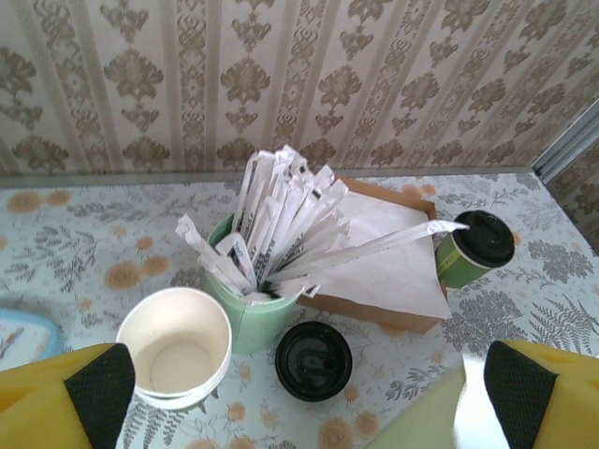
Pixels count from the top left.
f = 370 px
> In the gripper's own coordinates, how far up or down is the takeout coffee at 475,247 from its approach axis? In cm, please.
The gripper should go 16.1 cm down.
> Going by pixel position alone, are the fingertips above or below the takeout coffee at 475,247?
The fingertips appear below the takeout coffee at 475,247 in the image.
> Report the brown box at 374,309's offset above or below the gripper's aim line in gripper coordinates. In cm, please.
It's 22.8 cm down.
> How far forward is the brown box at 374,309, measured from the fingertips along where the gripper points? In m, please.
Roughly 0.303 m.
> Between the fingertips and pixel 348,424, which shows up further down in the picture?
Pixel 348,424 is further down in the picture.
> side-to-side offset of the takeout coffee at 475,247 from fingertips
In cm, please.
22.3 cm right, more or less.
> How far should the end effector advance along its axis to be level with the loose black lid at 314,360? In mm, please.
255 mm ahead.
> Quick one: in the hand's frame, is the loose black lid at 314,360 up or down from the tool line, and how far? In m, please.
It's 0.268 m down in the gripper's frame.
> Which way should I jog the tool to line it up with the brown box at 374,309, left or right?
Hmm, right.
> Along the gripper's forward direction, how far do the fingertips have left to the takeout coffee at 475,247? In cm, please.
34.5 cm ahead.
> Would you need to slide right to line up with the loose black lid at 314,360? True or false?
true
